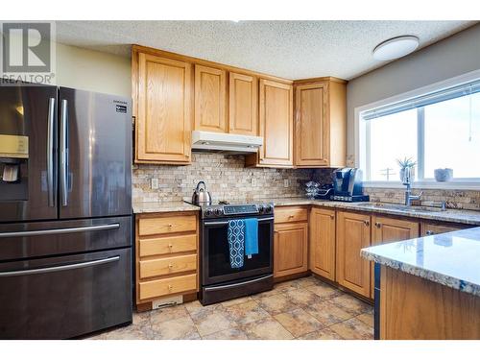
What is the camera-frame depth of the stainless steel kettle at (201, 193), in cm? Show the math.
Opposite edges: (201, 180), (201, 206)
Actual size across the line of sight ≈ 25.1 cm
Apparent size = 206 − 180 = 26 px
Focal length ≈ 240 px
Depth = focal length × actual size ÷ apparent size = 240 × 25.1 ÷ 26 = 231.7 cm
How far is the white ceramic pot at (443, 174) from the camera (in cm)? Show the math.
Opposite edges: (433, 175), (452, 175)
Actual size across the line of sight ≈ 16.8 cm
Apparent size = 452 − 433 = 19 px
Depth = focal length × actual size ÷ apparent size = 240 × 16.8 ÷ 19 = 212.2 cm
